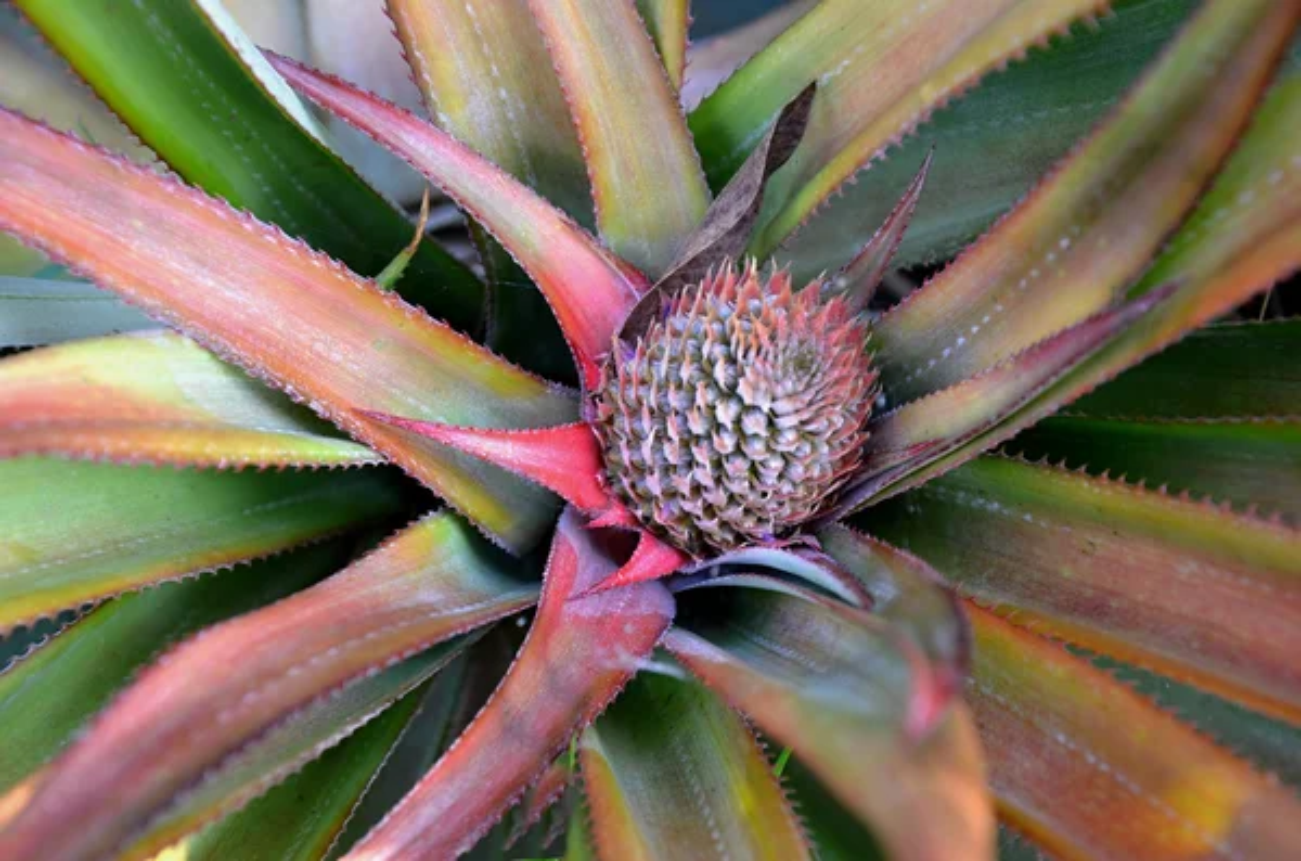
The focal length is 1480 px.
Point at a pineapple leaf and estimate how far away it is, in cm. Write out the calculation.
Position in the image: (501, 213)
Endpoints: (276, 57), (623, 317)
Size in the image = √((623 − 276)² + (317 − 57)²) = 434 px
Real size ≈ 11.5 cm
Depth = focal length × real size ÷ size in the image = 1480 × 11.5 ÷ 434 = 39.2 cm
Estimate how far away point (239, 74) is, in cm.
42.4
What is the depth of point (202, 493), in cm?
41.7
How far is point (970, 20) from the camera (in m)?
0.394
